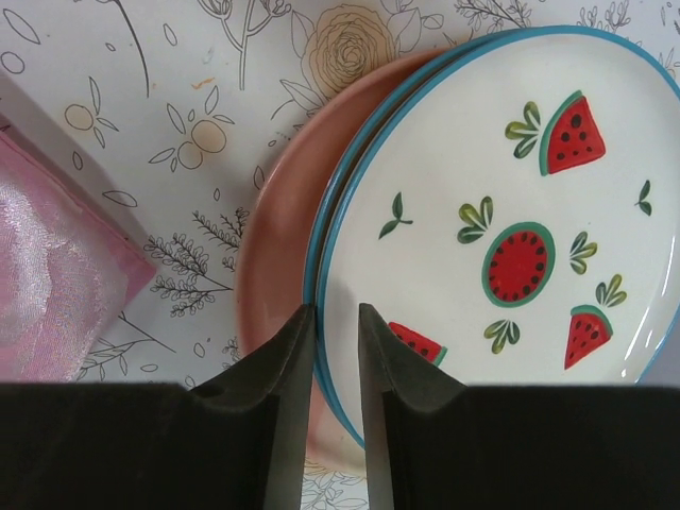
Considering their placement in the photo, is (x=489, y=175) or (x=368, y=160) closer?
(x=368, y=160)

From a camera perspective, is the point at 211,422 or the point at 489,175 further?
the point at 489,175

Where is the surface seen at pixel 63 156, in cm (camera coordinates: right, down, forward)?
(-9.5, -3.5, 14.1)

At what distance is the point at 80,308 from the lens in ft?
0.44

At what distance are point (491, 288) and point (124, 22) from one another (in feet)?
0.59

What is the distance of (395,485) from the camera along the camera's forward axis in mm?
64

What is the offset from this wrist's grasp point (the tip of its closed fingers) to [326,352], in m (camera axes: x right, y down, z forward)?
(-0.004, 0.016, 0.010)

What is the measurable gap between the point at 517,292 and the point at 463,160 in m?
0.07

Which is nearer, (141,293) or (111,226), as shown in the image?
(111,226)

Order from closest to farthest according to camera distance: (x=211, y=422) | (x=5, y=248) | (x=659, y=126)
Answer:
(x=211, y=422), (x=5, y=248), (x=659, y=126)

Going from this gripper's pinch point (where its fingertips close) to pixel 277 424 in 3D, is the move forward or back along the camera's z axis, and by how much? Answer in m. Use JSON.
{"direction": "back", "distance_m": 0.085}

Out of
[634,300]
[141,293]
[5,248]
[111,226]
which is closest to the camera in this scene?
[5,248]

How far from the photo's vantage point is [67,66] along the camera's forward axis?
5.30 inches

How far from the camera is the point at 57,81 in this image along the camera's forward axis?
13.5 centimetres

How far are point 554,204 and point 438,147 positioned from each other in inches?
2.83

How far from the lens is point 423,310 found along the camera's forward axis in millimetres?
183

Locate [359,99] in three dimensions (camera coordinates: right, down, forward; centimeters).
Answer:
(0.8, -6.3, 16.5)

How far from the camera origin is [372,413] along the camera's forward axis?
88 millimetres

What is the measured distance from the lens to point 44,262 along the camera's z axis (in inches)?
4.87

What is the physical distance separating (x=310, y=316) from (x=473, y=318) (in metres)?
0.10

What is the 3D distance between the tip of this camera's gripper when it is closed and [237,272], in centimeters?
4.7

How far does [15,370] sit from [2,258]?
39 mm

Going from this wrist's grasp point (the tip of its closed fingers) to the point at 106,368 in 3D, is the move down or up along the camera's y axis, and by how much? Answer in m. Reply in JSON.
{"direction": "down", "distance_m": 0.024}

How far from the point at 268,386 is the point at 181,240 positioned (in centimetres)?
10.3

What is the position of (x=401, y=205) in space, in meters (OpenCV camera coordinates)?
(0.024, -0.022, 0.167)

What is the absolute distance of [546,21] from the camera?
0.19 meters

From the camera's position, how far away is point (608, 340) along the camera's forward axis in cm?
23.0
